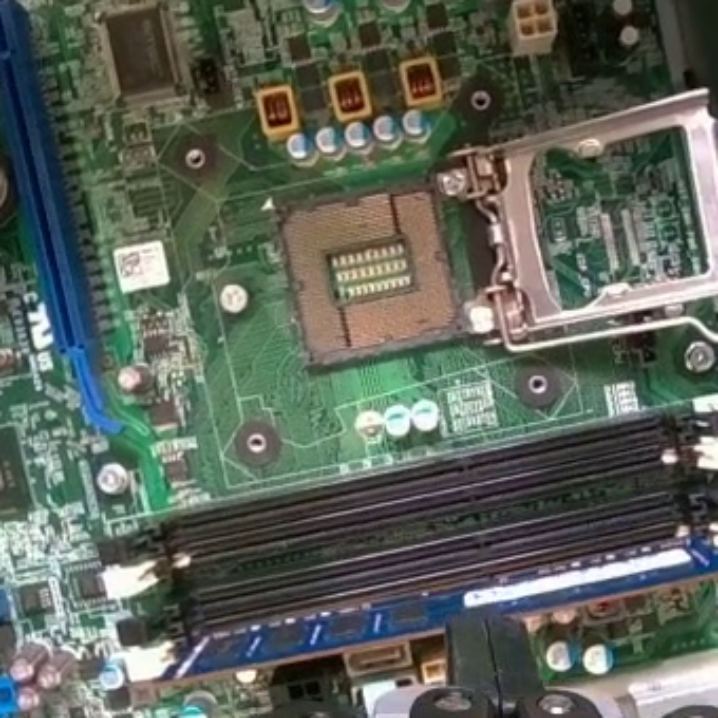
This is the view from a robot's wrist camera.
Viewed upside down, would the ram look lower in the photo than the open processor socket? no
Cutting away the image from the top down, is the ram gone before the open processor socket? no
